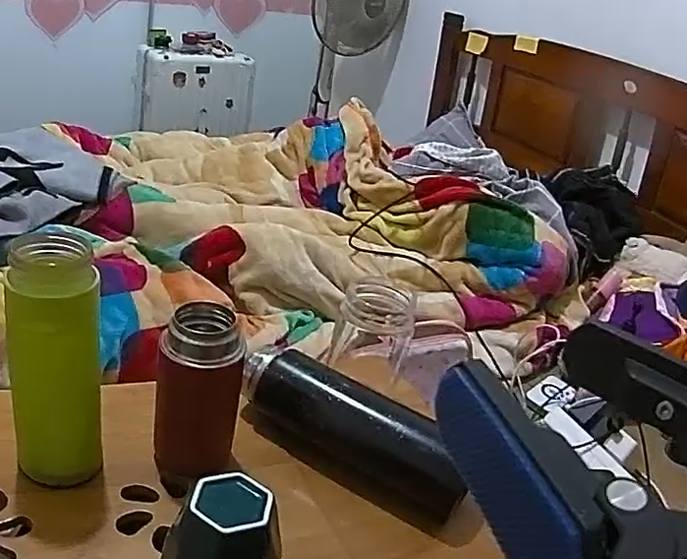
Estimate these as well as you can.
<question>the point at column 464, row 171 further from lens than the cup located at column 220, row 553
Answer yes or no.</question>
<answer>Yes</answer>
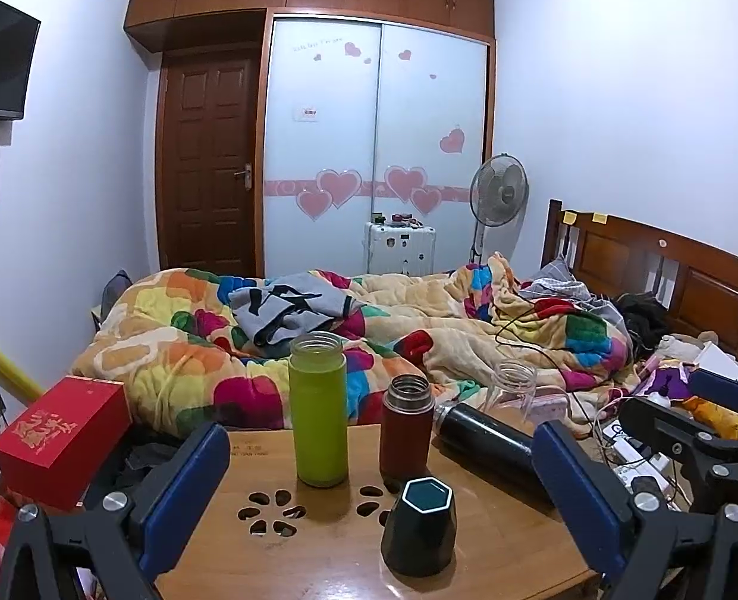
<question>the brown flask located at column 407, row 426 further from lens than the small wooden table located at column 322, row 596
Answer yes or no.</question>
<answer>Yes</answer>
